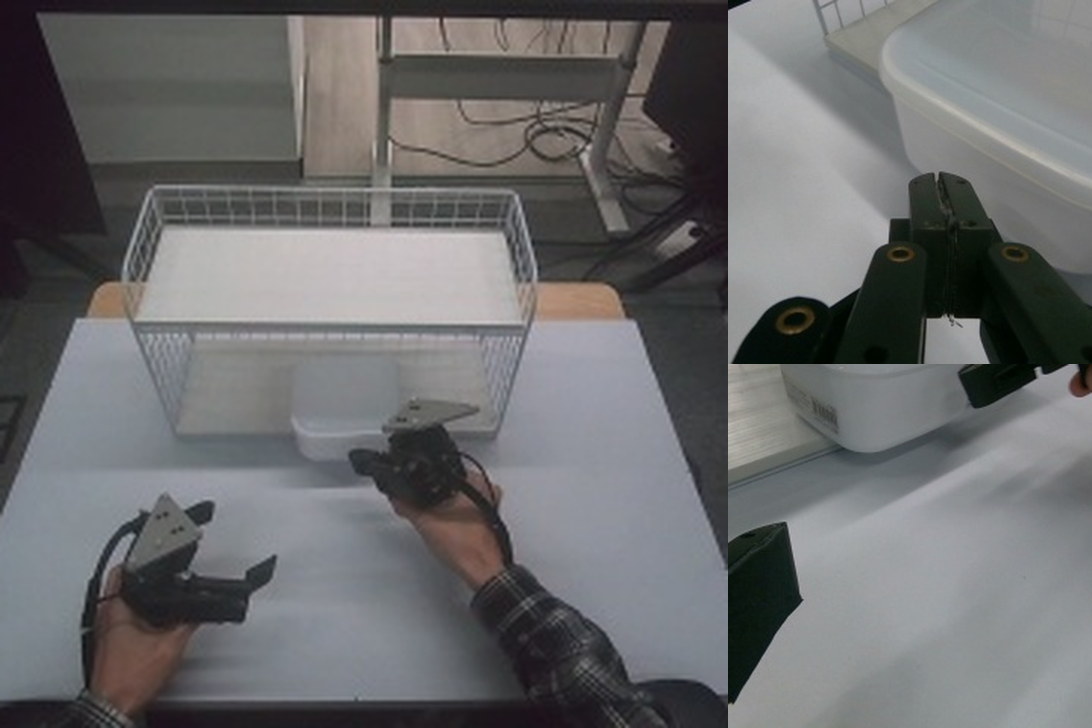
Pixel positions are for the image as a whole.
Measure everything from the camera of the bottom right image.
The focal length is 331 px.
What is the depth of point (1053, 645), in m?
0.160
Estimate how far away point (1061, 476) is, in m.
0.256
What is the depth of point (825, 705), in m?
0.133
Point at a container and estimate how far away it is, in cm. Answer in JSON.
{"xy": [870, 404], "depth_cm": 19.6}
